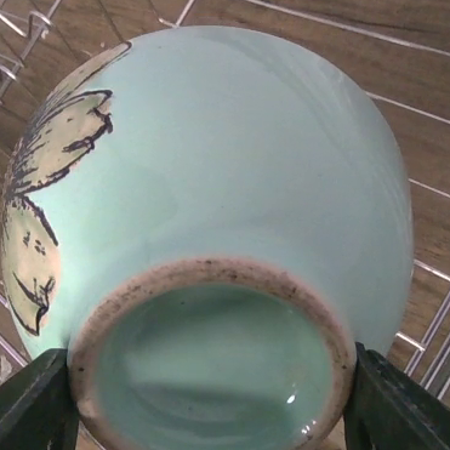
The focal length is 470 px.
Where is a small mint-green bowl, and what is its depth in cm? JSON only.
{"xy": [208, 204], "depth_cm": 8.3}
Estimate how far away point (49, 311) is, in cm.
9.2
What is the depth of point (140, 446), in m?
0.089
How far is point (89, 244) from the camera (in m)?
0.086
